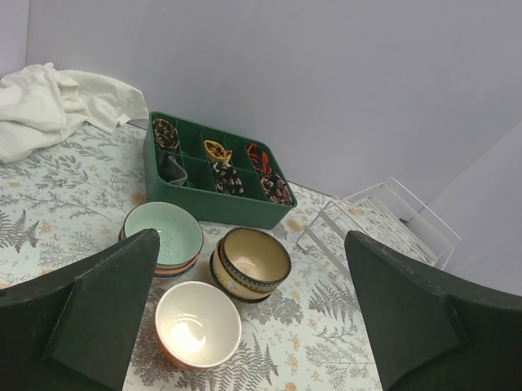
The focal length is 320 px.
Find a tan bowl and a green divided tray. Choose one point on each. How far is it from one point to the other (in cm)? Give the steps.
Tan bowl: pixel (254, 258), depth ≈ 52.8 cm
Green divided tray: pixel (198, 197), depth ≈ 57.0 cm
Offset in the image plane ≈ 14.2 cm
Depth offset = 57.0 - 52.8 = 4.2 cm
Distance = sqrt(offset in the image plane^2 + depth offset^2) = sqrt(14.2^2 + 4.2^2) = 14.8 cm
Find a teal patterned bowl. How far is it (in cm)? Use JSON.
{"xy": [178, 228], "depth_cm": 49.6}
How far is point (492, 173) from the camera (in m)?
0.923
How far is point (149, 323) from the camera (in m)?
0.434
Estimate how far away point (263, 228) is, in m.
0.699
